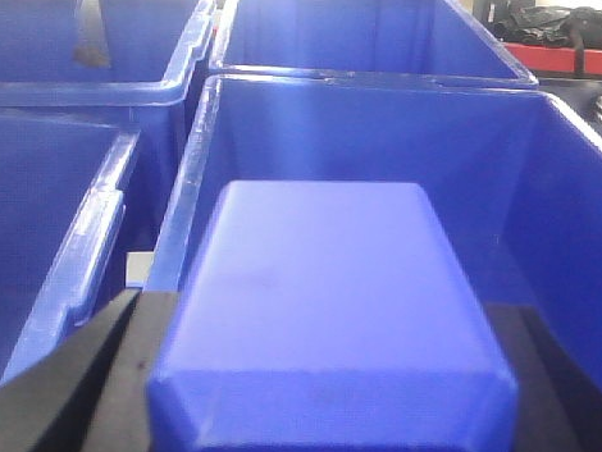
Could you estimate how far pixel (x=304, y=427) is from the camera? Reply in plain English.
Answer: The photo places pixel (x=304, y=427) at a depth of 6.8 centimetres.
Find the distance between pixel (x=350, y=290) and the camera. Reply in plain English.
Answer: The camera's distance to pixel (x=350, y=290) comes out to 8.7 centimetres.
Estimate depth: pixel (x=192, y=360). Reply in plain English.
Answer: The camera is separated from pixel (x=192, y=360) by 7.3 centimetres.
